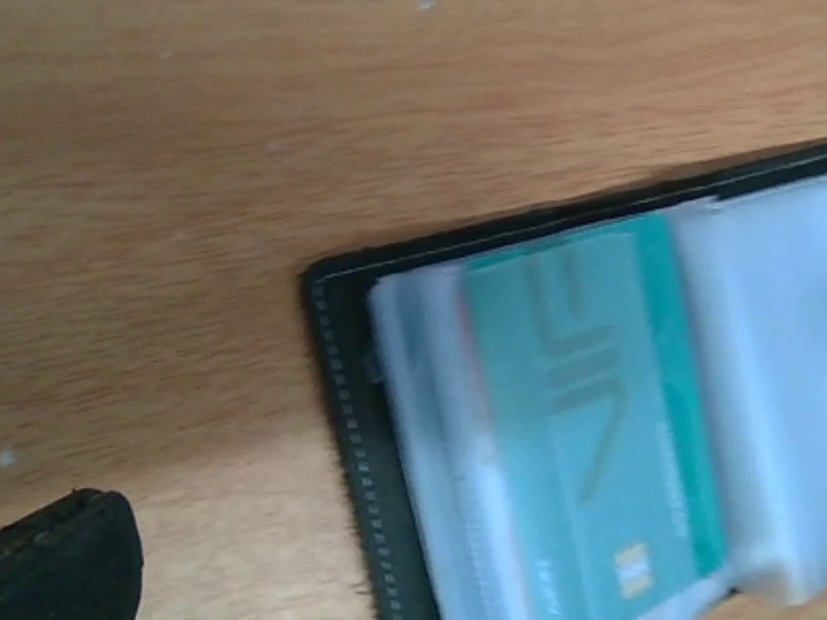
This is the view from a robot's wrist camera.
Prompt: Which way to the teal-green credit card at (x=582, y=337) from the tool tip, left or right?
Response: Right.

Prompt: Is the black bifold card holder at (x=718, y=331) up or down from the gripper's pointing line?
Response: Down.

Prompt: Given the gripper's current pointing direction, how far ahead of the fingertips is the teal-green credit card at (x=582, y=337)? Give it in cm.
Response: 7 centimeters.

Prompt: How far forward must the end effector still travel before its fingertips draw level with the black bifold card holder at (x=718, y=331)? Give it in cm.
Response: 9 centimeters.

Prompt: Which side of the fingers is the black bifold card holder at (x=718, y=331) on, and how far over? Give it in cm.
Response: Right by 5 centimeters.

